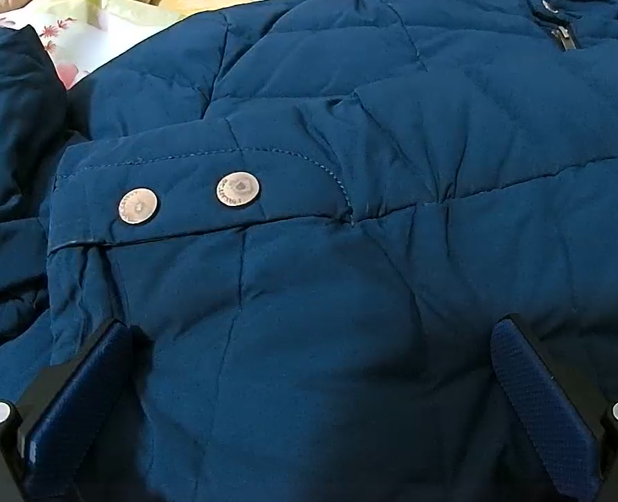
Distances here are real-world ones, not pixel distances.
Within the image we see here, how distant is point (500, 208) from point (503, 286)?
2.6 cm

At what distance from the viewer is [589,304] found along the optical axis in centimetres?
10.6

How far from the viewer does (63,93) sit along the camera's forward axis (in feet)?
0.57

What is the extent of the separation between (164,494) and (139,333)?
45 mm

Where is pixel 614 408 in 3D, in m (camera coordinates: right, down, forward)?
(0.059, 0.033, 0.064)

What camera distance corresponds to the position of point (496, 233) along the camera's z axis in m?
0.12

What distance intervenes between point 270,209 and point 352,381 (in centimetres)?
5.4

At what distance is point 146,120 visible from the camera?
178 millimetres

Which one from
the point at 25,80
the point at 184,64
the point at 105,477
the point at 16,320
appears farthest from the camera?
the point at 184,64

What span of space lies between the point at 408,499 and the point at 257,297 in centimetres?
6.4

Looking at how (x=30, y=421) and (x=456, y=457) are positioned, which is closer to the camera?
(x=30, y=421)

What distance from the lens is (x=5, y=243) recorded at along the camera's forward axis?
4.64 inches

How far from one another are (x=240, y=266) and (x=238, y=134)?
47 millimetres

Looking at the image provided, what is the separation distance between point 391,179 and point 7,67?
0.17 metres

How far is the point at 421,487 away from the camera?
3.49 inches

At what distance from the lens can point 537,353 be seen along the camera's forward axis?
8.7 centimetres

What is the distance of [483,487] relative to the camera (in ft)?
0.29

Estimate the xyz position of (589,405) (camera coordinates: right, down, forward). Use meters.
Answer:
(0.055, 0.032, 0.068)

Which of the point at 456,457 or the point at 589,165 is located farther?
the point at 589,165

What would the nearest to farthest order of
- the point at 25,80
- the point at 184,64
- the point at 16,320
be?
the point at 16,320 → the point at 25,80 → the point at 184,64

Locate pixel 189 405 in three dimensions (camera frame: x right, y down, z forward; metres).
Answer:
(-0.030, 0.039, 0.101)

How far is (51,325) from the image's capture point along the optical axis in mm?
111
